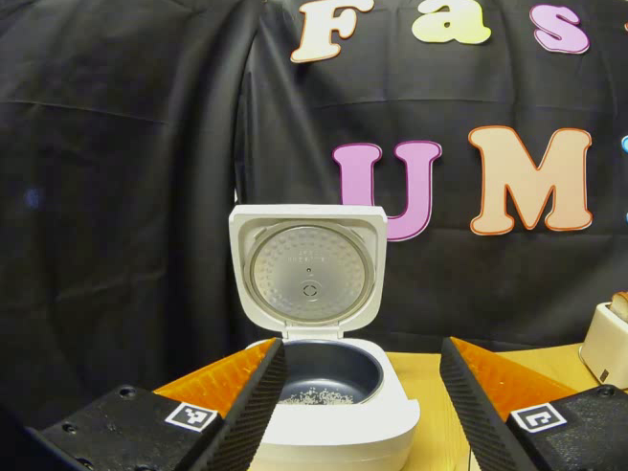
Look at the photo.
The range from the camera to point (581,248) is 53.6cm.
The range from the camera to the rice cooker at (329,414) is 28.9cm.
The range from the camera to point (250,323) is 95.7cm.
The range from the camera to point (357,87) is 76.0cm.
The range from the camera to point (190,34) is 61.0cm.
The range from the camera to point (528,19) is 47.7cm.
